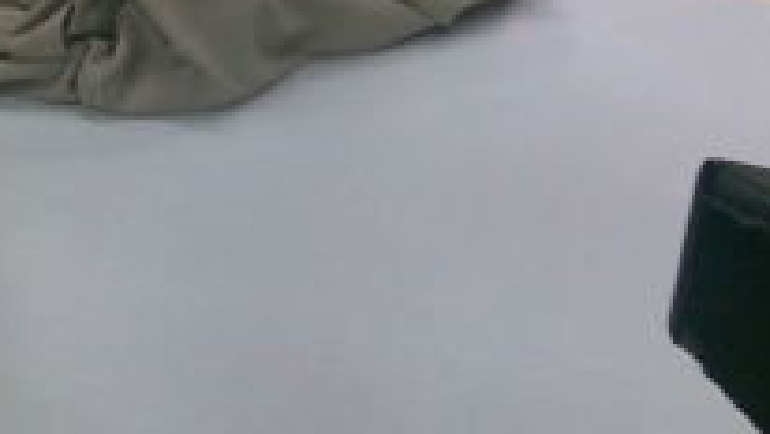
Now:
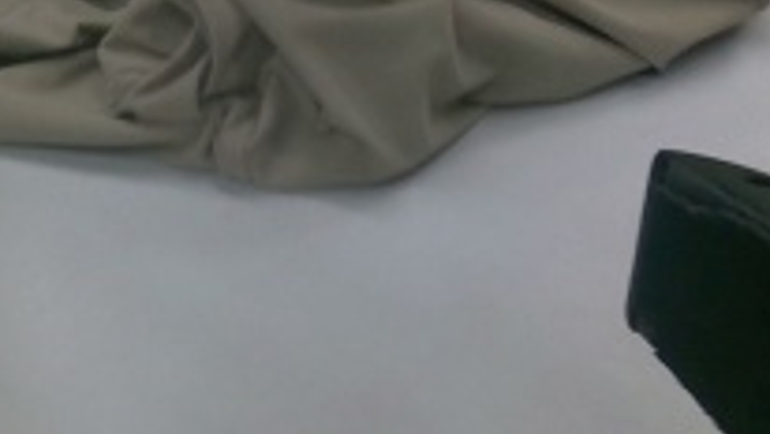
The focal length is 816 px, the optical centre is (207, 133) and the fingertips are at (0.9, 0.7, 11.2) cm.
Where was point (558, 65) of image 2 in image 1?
[365, 20]
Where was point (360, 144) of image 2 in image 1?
[200, 71]
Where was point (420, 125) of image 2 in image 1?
[250, 59]
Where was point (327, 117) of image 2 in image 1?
[172, 50]
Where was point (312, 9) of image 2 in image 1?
out of view
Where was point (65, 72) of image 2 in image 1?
out of view
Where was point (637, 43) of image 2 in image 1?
[426, 3]
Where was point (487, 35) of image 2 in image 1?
out of view
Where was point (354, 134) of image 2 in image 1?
[194, 63]
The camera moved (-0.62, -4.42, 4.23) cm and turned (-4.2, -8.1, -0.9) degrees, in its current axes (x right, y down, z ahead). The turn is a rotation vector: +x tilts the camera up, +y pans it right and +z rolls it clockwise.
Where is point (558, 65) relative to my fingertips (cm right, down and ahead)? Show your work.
In image 1: (365, 20)
Lens distortion: small
Without the rotation = (365, 20) rotated by (4.2, 8.1, 0.9) degrees = (494, -44)
Disparity in y = -44 − 65 = -109 px
Pixels from centre = -44 − 133 = -177 px
Depth = (focal length × move down − pixels from centre × move ahead) / disparity = (816 × (-4.42) − (-177) × 4.23) / (-109) = (-3606.72 − (-748.71)) / (-109) = -2858.01 / (-109) = 26.2 cm
Right of the camera = (x − centre x) × depth / focal length = (558 − 207) × 26.2 / 816 = 11.3 cm
Down from the camera = (y − centre y) × depth / focal length = (65 − 133) × 26.2 / 816 = -2.2 cm
Offset = (right, down, depth) − fingertips = (11.3, -2.2, 26.2) − (0.9, 0.7, 11.2) = (10.4, -2.9, 15.0) cm
If I closed now, would that point be between the fingertips? no
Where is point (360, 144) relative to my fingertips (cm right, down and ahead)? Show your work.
In image 1: (200, 71)
Lens distortion: small
Without the rotation = (200, 71) rotated by (4.2, 8.1, 0.9) degrees = (318, 10)
Disparity in y = 10 − 144 = -134 px
Pixels from centre = 10 − 133 = -123 px
Depth = (focal length × move down − pixels from centre × move ahead) / disparity = (816 × (-4.42) − (-123) × 4.23) / (-134) = (-3606.72 − (-520.29)) / (-134) = -3086.43 / (-134) = 23.0 cm
Right of the camera = (x − centre x) × depth / focal length = (360 − 207) × 23.0 / 816 = 4.3 cm
Down from the camera = (y − centre y) × depth / focal length = (144 − 133) × 23.0 / 816 = 0.3 cm
Offset = (right, down, depth) − fingertips = (4.3, 0.3, 23.0) − (0.9, 0.7, 11.2) = (3.4, -0.4, 11.8) cm
If I closed now, would that point be between the fingertips? no
